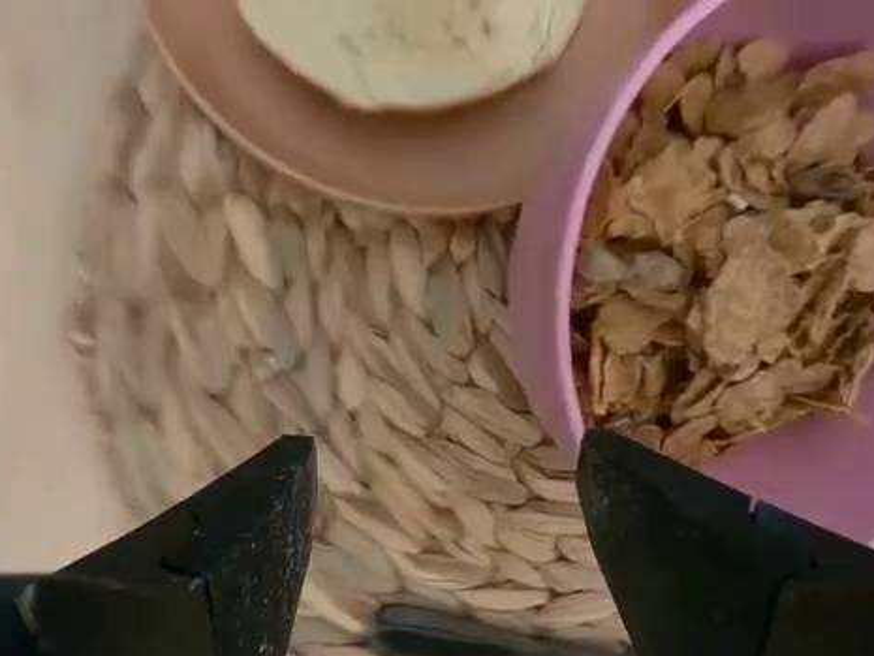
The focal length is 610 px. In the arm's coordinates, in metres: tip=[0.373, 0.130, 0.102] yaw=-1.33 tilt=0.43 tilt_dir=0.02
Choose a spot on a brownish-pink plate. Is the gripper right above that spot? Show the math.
Brownish-pink plate: at (450, 160)
Going straight down, the gripper lands at: (398, 416)
Gap right in the image: about 0.016 m
Gap up in the image: about 0.086 m
Image right, in the arm's axes = (cos(yaw), sin(yaw)) = (cos(-1.33), sin(-1.33)) = (0.238, -0.971)
Image up, in the arm's axes = (-sin(yaw), cos(yaw)) = (0.971, 0.238)
Move = gap right * image right + gap up * image up = 0.016 * (0.238, -0.971) + 0.086 * (0.971, 0.238) = (0.087, 0.005) m
Target = tip + move = (0.373, 0.130) + (0.087, 0.005) = (0.460, 0.135) m
Length of the move = sqrt(0.087^2 + 0.005^2) = 0.087 m
Lined up (within 0.02 m)? 0.087 >= 0.02, so no
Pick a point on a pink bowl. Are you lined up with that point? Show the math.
Pink bowl: at (850, 472)
Going straight down, the gripper lands at: (398, 416)
Gap right in the image: about 0.116 m
Gap up in the image: about -0.012 m
Image right, in the arm's axes = (cos(yaw), sin(yaw)) = (cos(-1.33), sin(-1.33)) = (0.238, -0.971)
Image up, in the arm's axes = (-sin(yaw), cos(yaw)) = (0.971, 0.238)
Move = gap right * image right + gap up * image up = 0.116 * (0.238, -0.971) + (-0.012) * (0.971, 0.238) = (0.016, -0.115) m
Target = tip + move = (0.373, 0.130) + (0.016, -0.115) = (0.389, 0.015) m
Length of the move = sqrt(0.016^2 + (-0.115)^2) = 0.116 m
Lined up (within 0.02 m)? 0.116 >= 0.02, so no
